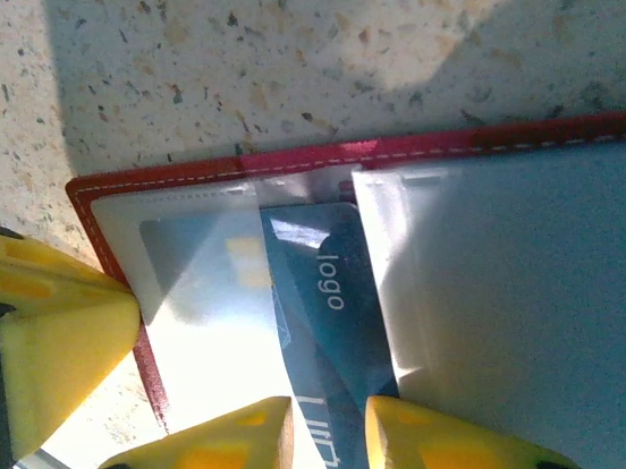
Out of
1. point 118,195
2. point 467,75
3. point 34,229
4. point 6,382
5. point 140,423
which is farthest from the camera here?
point 140,423

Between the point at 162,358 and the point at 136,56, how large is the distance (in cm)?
8.2

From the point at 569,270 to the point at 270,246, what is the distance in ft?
0.176

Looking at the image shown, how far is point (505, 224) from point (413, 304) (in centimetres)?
2.2

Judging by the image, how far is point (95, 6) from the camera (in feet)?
0.298

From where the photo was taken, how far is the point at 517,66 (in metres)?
0.059

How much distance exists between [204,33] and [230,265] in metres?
0.047

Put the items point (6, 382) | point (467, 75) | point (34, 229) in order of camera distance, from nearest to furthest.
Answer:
1. point (467, 75)
2. point (6, 382)
3. point (34, 229)

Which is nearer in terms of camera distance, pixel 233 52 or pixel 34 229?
pixel 233 52

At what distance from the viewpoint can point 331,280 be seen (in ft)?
0.287

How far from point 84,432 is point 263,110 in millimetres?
179

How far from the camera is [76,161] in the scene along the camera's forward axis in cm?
11.4

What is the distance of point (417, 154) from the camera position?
70mm

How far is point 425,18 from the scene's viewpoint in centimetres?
6.3

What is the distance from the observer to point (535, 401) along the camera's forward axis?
0.075m

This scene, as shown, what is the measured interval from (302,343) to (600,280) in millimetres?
61

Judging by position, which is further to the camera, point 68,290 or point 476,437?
point 68,290

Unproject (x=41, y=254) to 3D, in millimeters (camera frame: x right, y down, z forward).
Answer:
(-71, 5, 116)

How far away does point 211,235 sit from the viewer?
0.098 m

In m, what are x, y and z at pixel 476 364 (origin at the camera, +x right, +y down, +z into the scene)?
(0.029, 0.023, 0.077)

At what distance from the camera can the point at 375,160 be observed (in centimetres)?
7.3

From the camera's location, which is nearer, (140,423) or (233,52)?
(233,52)

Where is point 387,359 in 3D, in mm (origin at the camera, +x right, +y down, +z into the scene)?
(15, 26, 90)
